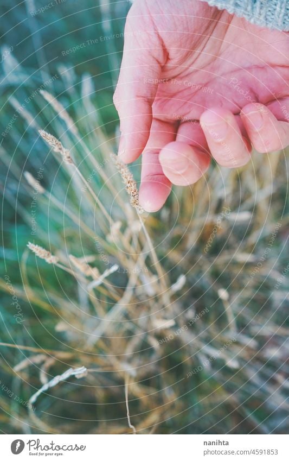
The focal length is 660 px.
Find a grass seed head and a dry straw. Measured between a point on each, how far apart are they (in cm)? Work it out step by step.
Grass seed head: at (56, 146), depth ≈ 39.7 cm
Dry straw: at (128, 183), depth ≈ 40.8 cm
Difference in the image plane ≈ 4.8 cm
Depth difference = 40.8 - 39.7 = 1.1 cm
Total distance = sqrt(difference in the image plane^2 + depth difference^2) = sqrt(4.8^2 + 1.1^2) = 4.9 cm
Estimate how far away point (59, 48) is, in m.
0.50
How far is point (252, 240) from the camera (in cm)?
48.6
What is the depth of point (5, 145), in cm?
49.4
